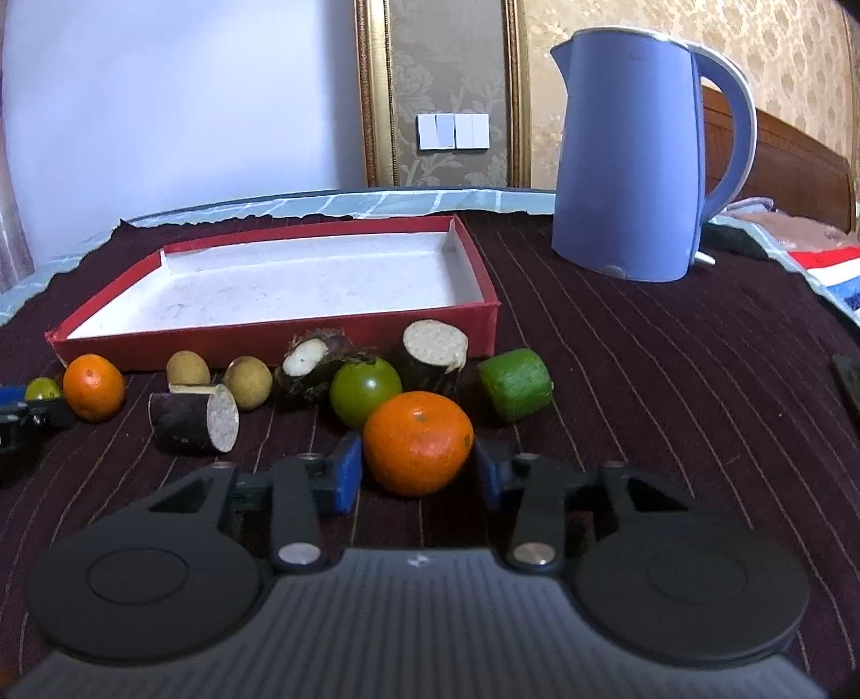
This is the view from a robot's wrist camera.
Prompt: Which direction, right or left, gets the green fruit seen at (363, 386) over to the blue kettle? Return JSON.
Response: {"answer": "right"}

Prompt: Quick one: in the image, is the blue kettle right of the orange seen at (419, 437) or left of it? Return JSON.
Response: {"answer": "right"}

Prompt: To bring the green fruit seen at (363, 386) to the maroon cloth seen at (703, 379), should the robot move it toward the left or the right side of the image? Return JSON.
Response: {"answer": "right"}

